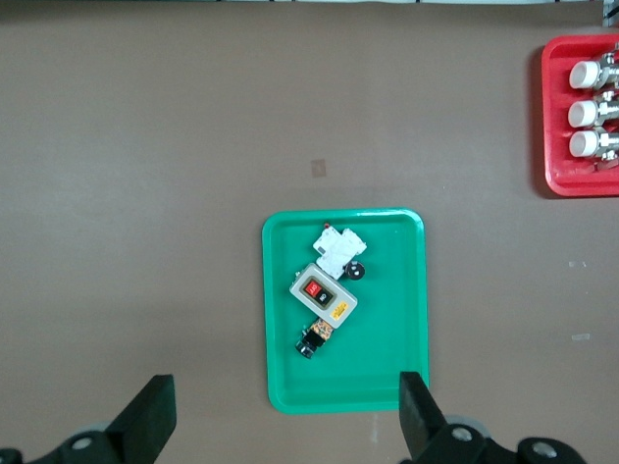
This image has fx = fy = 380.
how far away is the green tray near (388, 369) from the camera in this shot Approx. 64.0 cm.
For the log: distance between the green tray near (388, 369) and the point at (177, 307)? Approx. 37.4 cm.
Find the depth of the point at (367, 202). Approx. 64.2 cm.
Taking depth into account, what's the distance between the point at (367, 202) and the point at (96, 163)? Approx. 46.0 cm.
Distance of the point at (59, 387) from the lens? Approx. 64.1 cm.
